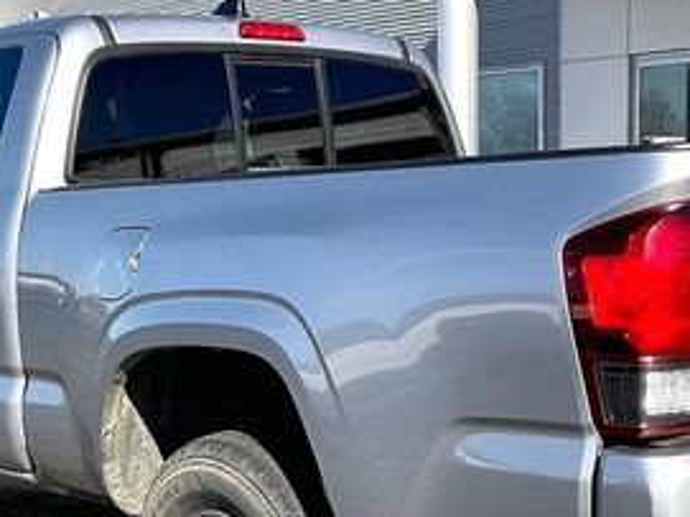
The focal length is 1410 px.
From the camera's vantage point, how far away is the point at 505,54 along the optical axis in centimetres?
1794

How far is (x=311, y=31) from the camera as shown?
17.1 ft

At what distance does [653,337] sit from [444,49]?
1281 cm

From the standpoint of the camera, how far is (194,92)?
4.85 meters

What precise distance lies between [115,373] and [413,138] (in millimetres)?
1903

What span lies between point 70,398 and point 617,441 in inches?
76.0

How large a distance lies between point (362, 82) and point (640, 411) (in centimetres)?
274

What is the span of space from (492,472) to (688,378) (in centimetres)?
47

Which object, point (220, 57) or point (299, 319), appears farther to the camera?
point (220, 57)

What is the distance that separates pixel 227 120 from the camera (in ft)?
16.1

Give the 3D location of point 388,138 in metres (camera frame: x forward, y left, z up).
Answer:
(5.37, -0.17, 0.45)

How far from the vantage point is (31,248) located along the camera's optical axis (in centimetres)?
434

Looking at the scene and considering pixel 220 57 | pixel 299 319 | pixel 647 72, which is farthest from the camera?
pixel 647 72

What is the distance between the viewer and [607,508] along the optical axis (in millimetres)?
2793

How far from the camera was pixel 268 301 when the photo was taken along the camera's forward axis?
11.4ft

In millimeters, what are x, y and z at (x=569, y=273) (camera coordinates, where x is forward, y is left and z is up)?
(2837, -453, -30)

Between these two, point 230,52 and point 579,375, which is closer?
point 579,375

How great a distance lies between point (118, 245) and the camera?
13.1ft

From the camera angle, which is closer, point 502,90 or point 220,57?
point 220,57

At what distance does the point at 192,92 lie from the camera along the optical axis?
191 inches

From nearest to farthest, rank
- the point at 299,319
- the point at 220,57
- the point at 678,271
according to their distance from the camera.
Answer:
1. the point at 678,271
2. the point at 299,319
3. the point at 220,57

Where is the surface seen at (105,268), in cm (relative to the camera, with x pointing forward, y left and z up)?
(402, 67, -3)

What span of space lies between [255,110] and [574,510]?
2.49m
